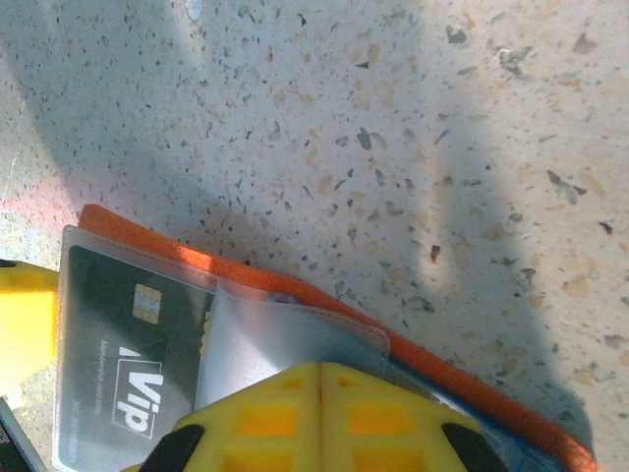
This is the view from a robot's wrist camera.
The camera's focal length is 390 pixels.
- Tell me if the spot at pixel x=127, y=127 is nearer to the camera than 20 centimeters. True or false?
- True.
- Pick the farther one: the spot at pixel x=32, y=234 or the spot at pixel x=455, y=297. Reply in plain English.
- The spot at pixel x=32, y=234 is the more distant one.
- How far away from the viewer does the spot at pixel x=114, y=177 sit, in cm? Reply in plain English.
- It's roughly 15.5 centimeters from the lens.
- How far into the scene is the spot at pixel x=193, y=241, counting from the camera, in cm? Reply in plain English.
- It's 12.9 centimeters away.
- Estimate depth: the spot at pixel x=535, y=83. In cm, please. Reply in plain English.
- Estimated at 6.6 centimeters.
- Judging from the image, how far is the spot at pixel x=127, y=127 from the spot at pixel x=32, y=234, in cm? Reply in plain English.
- roughly 12.5 centimeters
